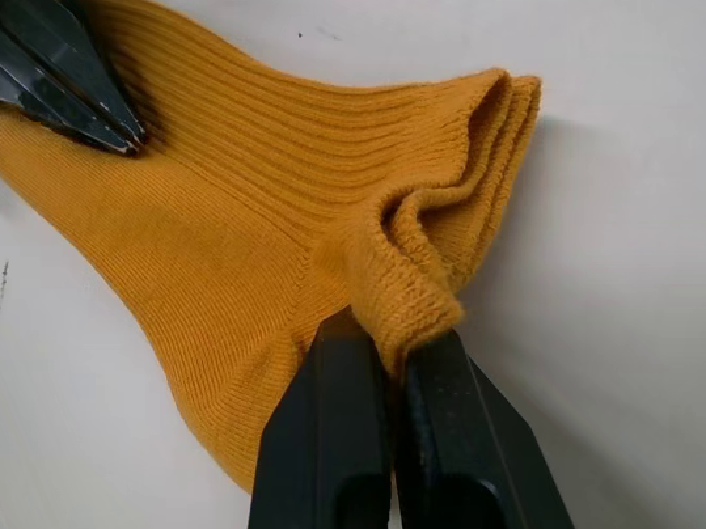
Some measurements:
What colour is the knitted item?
Mustard yellow

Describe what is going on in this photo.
A mustard-yellow ribbed knit item that looks like a sock lies on a plain white surface. Dark gripper jaws at the bottom hold it near its folded open end. Another dark, pointed tool or gripper rests over it at the upper left.

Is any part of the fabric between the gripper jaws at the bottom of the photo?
Yes, a folded part of the fabric is between those jaws.

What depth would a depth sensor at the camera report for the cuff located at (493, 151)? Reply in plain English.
The scene depth at the cuff located at (493, 151) is 10.2 cm.

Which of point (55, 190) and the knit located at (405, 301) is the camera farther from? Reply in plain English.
Between point (55, 190) and the knit located at (405, 301), the greater distance from the camera belongs to point (55, 190).

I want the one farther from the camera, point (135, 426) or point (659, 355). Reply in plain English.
Between point (135, 426) and point (659, 355), the one lying at greater depth is point (135, 426).

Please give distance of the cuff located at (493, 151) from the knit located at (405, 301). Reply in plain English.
Between the cuff located at (493, 151) and the knit located at (405, 301), the distance is 4.8 cm.

